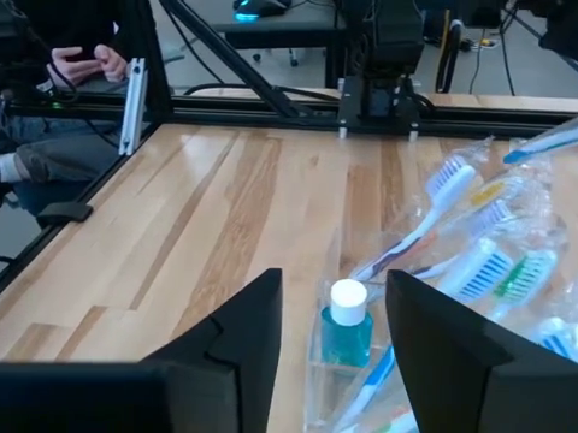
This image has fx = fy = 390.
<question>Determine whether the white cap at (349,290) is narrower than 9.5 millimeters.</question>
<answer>nope</answer>
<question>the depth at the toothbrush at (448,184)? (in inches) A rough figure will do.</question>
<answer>roughly 8 inches</answer>
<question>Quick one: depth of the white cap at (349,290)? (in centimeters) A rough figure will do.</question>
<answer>roughly 24 centimeters</answer>
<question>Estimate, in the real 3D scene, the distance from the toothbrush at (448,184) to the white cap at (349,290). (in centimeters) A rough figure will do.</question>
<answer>roughly 9 centimeters</answer>
